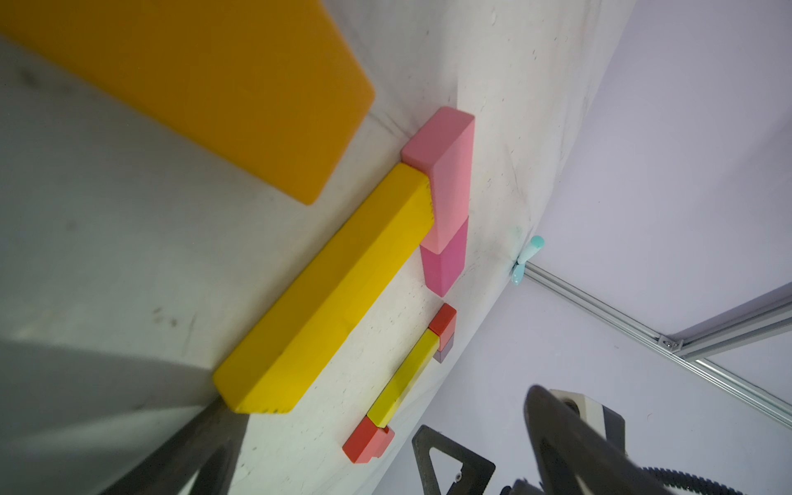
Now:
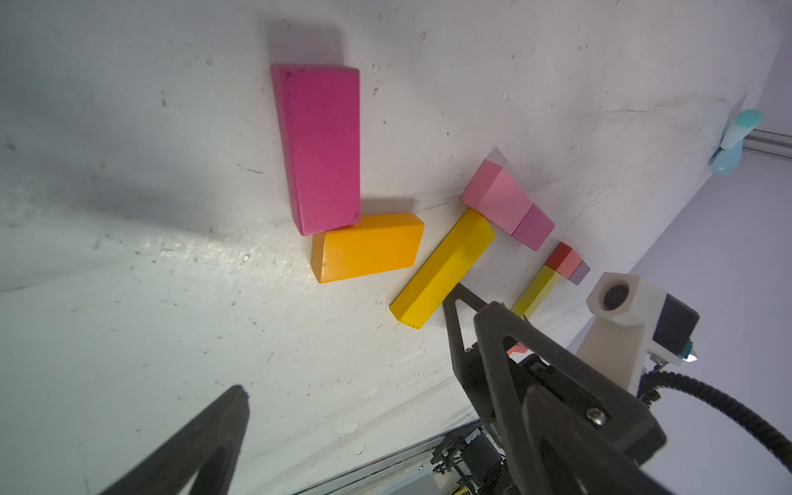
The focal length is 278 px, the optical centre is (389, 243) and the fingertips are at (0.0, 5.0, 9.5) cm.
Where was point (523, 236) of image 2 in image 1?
[445, 266]
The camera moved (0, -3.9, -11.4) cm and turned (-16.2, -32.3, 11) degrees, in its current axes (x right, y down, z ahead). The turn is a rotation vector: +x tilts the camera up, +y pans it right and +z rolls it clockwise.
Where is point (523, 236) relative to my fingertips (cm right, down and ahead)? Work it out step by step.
Same point in image 1: (445, 266)
Lens distortion: small
Without the rotation = (445, 266) rotated by (16.2, 32.3, -11) degrees = (656, 143)
Shift in x = 656 - 523 = 133 px
Pixels from centre = 656 - 389 = 267 px
Depth = (focal length * move right - pixels from centre * move ahead) / shift = (278 * 0 - 267 * (-11.4)) / 133 = (0 - (-3043.8)) / 133 = 3043.8 / 133 = 22.9 cm
Right of the camera = (x - centre x) * depth / focal length = (523 - 389) * 22.9 / 278 = 11.0 cm
Down from the camera = (y - centre y) * depth / focal length = (236 - 243) * 22.9 / 278 = -0.6 cm
Offset = (right, down, depth) - fingertips = (11.0, -0.6, 22.9) - (0.0, 5.0, 9.5) = (11.0, -5.6, 13.4) cm
Between the fingers? no
